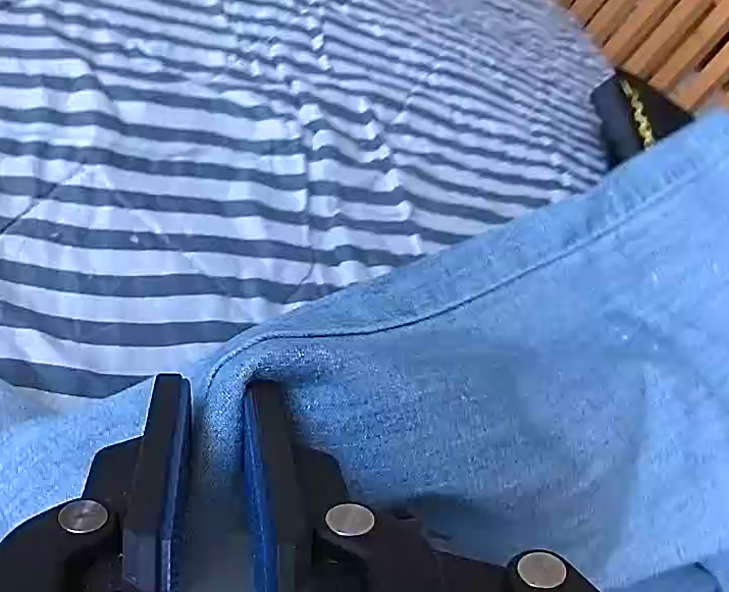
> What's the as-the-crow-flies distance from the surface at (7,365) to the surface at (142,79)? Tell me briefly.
Straight line: 177 millimetres.
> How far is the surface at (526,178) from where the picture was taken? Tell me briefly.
480 millimetres or so.
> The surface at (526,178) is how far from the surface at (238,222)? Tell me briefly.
Around 273 millimetres.
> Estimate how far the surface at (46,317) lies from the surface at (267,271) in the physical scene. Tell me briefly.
I get 104 millimetres.
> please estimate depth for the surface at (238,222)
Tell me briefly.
Approximately 288 millimetres.
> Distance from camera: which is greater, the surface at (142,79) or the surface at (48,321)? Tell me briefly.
Looks like the surface at (142,79).
